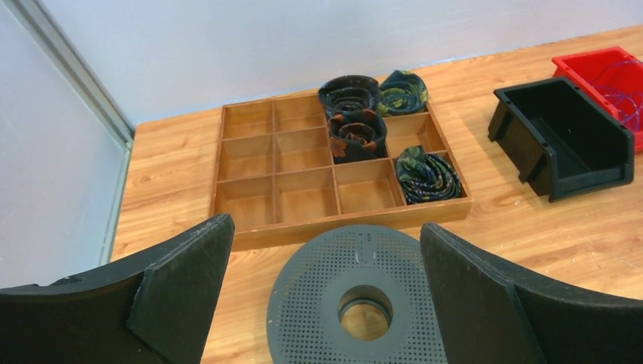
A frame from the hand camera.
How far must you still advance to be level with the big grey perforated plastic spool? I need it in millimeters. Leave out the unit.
92

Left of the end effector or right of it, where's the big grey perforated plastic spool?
right

